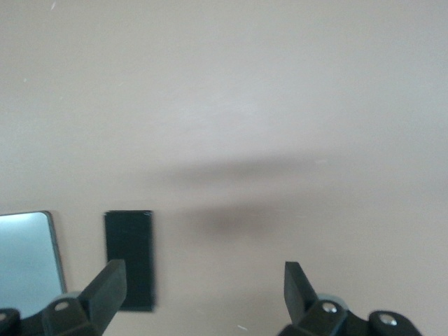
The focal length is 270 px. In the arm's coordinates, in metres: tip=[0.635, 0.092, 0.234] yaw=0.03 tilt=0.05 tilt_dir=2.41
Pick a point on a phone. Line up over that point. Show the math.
Phone: pixel (28, 262)
Where the gripper would land: (221, 196)
Error right in the picture: about -0.294 m
Error up in the picture: about -0.097 m
Picture right, in the arm's axes = (cos(yaw), sin(yaw)) = (cos(0.03), sin(0.03)) = (1.000, 0.030)
Picture up, in the arm's axes = (-sin(yaw), cos(yaw)) = (-0.030, 1.000)
Move = error right * picture right + error up * picture up = -0.294 * (1.000, 0.030) + (-0.097) * (-0.030, 1.000) = (-0.291, -0.106) m
Goal = tip + move = (0.635, 0.092) + (-0.291, -0.106) = (0.344, -0.014) m
Distance to move = sqrt((-0.291)^2 + (-0.106)^2) = 0.310 m
Already lined up (within 0.02 m)? 0.310 >= 0.02, so no
